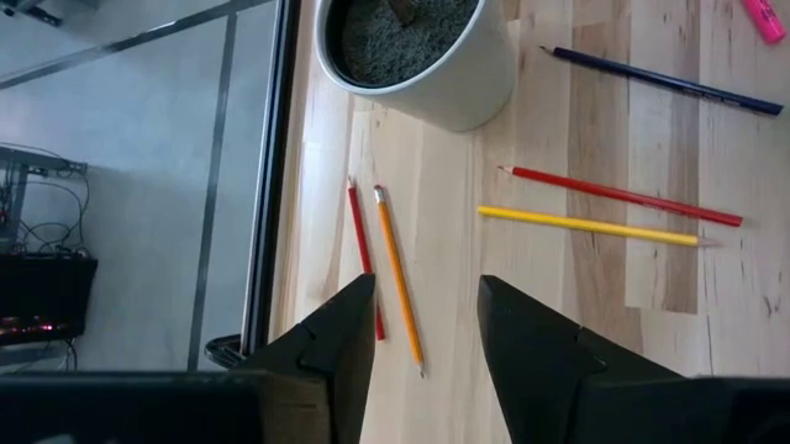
Measured from the camera, the pink pen located at x=772, y=28 is 27.0 centimeters away.
The arm's lateral step to align the jaws with the pink pen located at x=772, y=28 is 24.4 centimeters right.
The gripper-frame vertical offset from the gripper line to the pink pen located at x=772, y=28 comes out to 8.9 centimeters up.
In the gripper's forward direction, the gap from the tips to the white pot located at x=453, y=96 measures 20.4 centimeters.
The black pen located at x=675, y=84 sits 29.4 centimeters from the camera.
